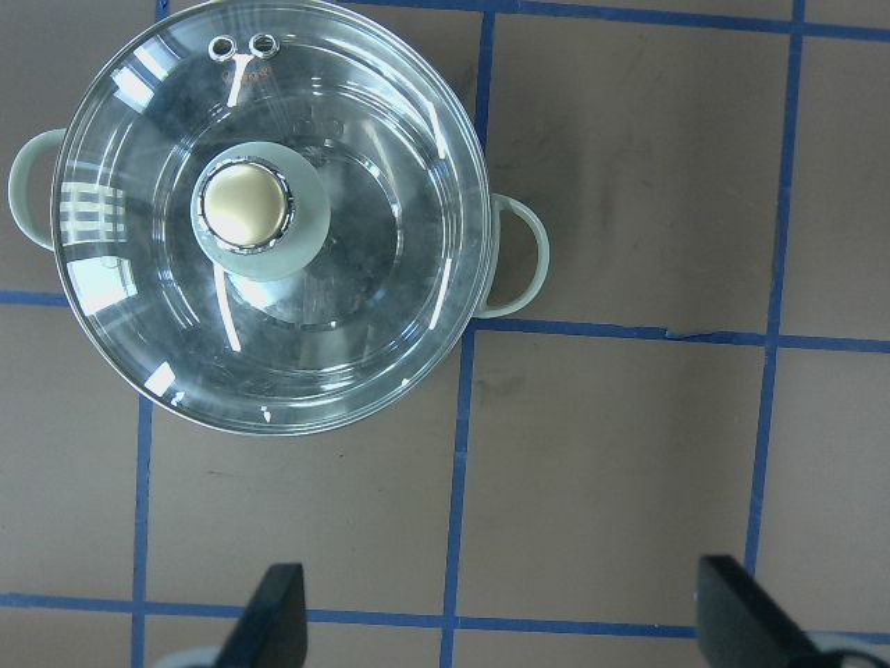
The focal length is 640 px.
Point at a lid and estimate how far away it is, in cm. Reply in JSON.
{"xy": [376, 279], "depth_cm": 45.0}
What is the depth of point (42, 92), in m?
0.47
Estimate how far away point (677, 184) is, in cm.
49.0
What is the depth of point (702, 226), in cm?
49.3
